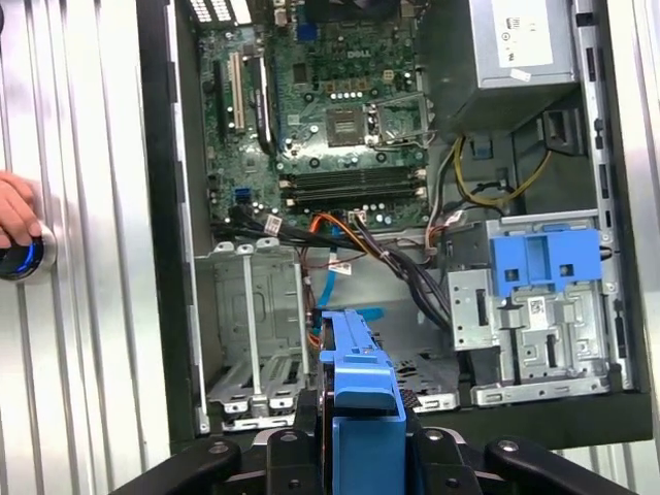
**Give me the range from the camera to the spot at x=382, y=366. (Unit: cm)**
About 13.4cm

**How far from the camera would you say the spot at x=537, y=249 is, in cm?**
About 31.1cm

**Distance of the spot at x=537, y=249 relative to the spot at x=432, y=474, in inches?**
About 10.3in

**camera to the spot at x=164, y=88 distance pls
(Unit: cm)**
About 30.0cm

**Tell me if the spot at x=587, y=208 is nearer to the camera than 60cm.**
Yes

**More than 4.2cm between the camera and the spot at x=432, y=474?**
Yes

